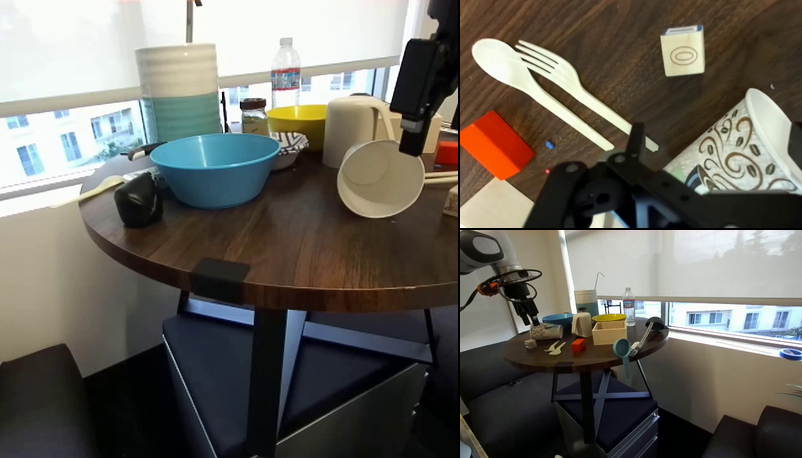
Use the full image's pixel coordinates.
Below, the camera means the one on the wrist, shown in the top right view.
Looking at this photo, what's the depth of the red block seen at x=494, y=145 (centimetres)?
25.0 centimetres.

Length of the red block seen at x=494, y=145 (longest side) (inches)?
2.4 inches.

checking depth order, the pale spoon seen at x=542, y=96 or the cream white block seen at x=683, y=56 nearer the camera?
The cream white block.

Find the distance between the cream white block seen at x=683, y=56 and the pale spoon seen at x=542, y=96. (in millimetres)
138 millimetres.

